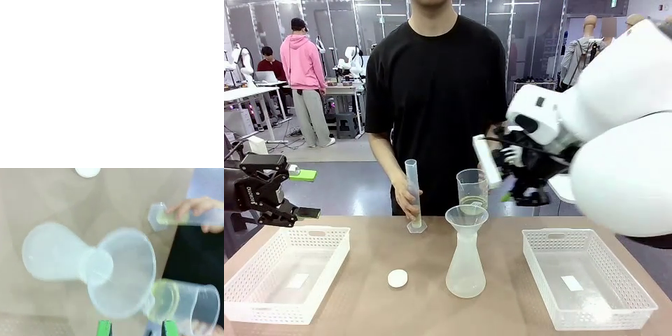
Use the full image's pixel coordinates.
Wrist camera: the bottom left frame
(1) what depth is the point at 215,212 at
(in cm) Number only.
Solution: 41.4
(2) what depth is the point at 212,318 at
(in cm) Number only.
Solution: 41.0
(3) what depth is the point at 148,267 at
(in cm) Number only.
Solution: 28.3
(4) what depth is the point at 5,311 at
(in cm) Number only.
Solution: 38.3
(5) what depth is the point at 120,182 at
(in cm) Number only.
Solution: 49.8
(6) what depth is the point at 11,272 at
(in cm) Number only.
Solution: 38.6
